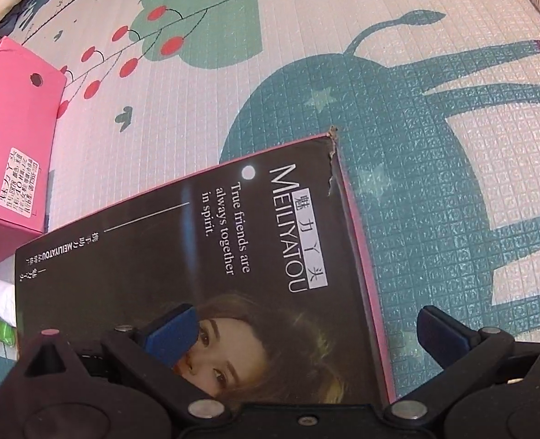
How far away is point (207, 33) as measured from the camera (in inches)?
10.66

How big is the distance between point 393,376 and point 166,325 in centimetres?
12.1

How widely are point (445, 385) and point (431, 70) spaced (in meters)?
0.20

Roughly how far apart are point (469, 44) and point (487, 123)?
0.220 feet

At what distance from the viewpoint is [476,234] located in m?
0.16

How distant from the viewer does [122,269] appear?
19.2cm

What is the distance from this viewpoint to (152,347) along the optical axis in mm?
96

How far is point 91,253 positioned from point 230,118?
13.2cm

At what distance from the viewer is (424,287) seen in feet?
0.54

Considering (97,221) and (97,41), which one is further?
(97,41)

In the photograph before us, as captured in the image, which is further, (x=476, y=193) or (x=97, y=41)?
(x=97, y=41)

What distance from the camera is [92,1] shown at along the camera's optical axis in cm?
40.2

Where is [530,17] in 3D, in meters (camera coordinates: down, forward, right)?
(-0.162, 0.173, 0.195)

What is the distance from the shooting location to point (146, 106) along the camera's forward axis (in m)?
0.27

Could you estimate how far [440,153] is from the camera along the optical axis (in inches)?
6.99

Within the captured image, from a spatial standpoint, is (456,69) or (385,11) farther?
(385,11)

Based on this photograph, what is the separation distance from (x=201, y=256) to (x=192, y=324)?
0.05 meters

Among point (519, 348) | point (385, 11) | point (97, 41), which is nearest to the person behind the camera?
point (519, 348)

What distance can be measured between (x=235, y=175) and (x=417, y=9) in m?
0.19

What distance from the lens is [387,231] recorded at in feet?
0.58

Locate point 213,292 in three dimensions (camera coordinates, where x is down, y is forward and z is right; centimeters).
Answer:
(3.6, 16.8, -2.9)

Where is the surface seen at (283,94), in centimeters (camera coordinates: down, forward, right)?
(-8.6, 22.4, 0.8)

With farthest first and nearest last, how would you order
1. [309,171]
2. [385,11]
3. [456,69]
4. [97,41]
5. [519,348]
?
1. [97,41]
2. [385,11]
3. [456,69]
4. [309,171]
5. [519,348]
